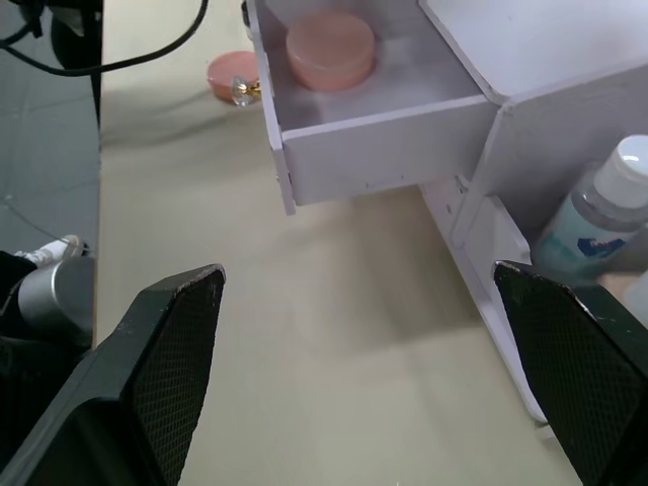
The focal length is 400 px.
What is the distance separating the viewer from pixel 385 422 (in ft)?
0.702

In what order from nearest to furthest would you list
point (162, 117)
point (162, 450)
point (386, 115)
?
point (162, 450), point (386, 115), point (162, 117)

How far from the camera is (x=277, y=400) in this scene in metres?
0.223

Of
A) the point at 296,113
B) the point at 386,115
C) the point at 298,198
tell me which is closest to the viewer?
the point at 386,115

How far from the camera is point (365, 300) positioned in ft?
0.829

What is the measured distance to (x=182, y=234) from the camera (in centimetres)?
28.8

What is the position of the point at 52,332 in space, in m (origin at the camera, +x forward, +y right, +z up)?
(0.378, -0.262, -0.091)

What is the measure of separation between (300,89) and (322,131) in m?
0.092

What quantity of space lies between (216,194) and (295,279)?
3.87 inches

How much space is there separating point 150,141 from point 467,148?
26.8 cm

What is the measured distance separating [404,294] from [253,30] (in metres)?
0.179

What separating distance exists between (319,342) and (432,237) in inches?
4.16

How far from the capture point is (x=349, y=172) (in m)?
0.192

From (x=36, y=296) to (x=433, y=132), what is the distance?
385 millimetres

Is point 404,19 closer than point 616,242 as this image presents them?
No

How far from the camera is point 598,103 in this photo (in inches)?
6.81

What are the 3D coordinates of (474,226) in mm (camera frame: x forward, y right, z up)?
(228, 85, 6)

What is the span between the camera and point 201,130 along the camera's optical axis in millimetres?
346

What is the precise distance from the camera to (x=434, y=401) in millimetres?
218

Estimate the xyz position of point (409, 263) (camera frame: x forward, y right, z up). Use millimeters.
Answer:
(264, 55, -17)

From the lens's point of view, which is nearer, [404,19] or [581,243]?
[581,243]

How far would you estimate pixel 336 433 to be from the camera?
0.696 ft

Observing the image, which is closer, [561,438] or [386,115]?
[561,438]
